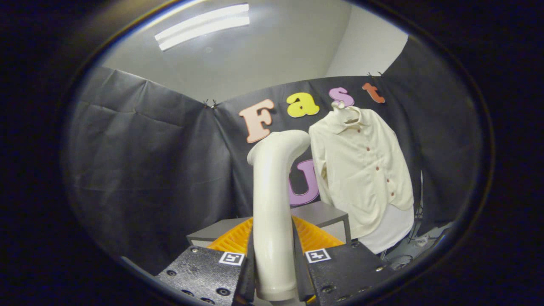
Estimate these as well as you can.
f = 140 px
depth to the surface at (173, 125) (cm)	59.4
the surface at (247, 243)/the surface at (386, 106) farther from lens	surface at (386, 106)
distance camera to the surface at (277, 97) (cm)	100.3
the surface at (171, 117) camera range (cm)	59.0
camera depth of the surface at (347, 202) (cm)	42.9
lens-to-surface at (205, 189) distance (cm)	66.4
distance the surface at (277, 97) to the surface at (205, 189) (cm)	90.3
